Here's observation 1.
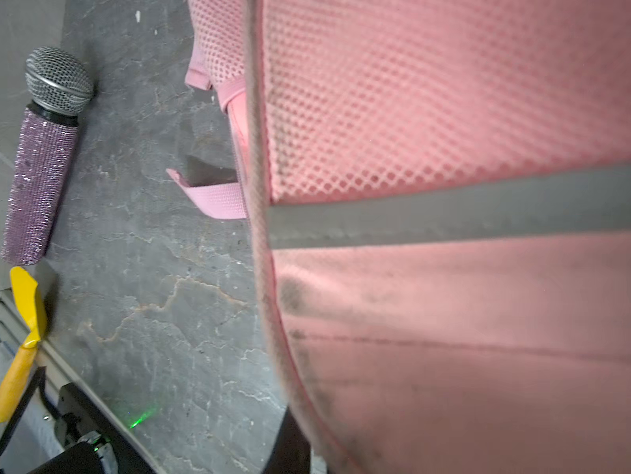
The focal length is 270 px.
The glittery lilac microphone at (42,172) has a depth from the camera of 0.30 metres.
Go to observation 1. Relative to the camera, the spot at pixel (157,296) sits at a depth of 0.26 metres.
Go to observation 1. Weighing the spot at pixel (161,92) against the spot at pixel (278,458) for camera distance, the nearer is the spot at pixel (278,458).
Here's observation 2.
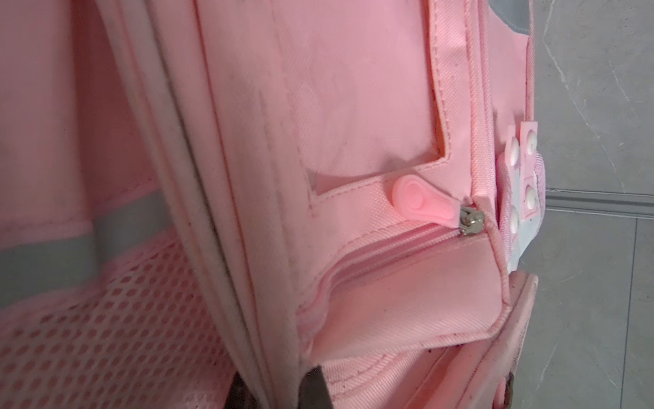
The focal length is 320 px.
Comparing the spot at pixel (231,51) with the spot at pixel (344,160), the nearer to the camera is the spot at pixel (231,51).
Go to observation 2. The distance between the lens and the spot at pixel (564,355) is 0.72 metres.
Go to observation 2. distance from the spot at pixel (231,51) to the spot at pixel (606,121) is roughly 0.67 metres
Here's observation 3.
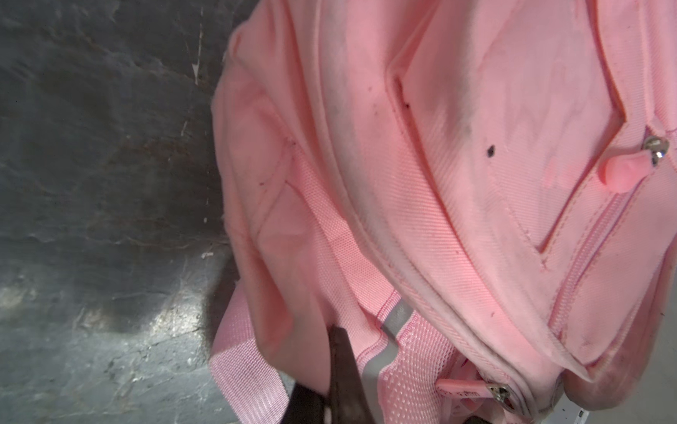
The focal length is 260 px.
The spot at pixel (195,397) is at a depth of 0.12 metres.
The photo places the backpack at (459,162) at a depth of 0.07 metres.
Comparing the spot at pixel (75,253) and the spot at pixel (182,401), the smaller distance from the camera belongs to the spot at pixel (75,253).
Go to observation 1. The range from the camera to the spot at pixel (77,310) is 0.32 metres.
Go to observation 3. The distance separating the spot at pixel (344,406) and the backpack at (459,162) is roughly 0.07 metres.
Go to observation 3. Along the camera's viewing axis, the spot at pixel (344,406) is 0.07 metres out.
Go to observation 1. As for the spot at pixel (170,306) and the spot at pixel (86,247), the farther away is the spot at pixel (86,247).
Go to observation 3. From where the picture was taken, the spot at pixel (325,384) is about 0.07 metres away.
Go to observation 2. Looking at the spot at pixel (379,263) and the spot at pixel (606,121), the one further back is the spot at pixel (606,121).
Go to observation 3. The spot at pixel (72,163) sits 0.08 metres from the camera.
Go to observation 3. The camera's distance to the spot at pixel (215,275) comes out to 0.11 metres.
